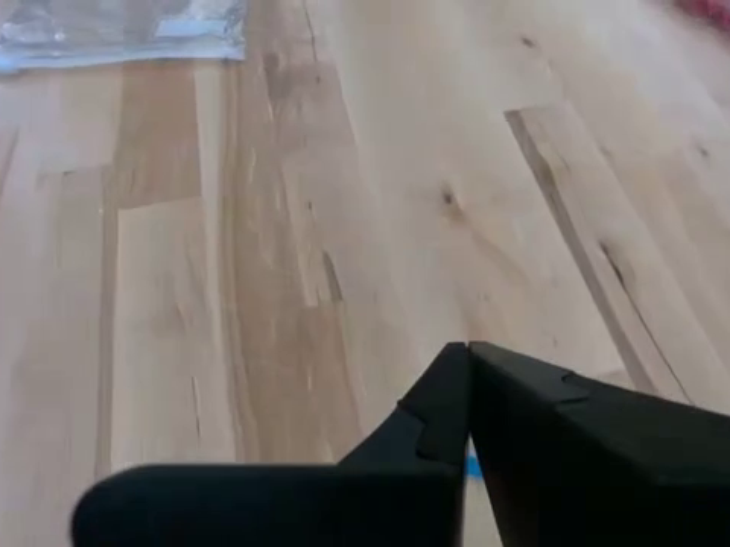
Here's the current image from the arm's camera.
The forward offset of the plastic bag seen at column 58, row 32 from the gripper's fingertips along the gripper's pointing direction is 26.5cm.
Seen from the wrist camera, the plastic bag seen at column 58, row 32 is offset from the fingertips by 25.1cm left.
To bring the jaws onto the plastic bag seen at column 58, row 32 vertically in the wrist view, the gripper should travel 9.4cm up.
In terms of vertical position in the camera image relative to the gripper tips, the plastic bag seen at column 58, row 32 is further up.
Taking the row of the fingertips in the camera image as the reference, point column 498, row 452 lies below it.
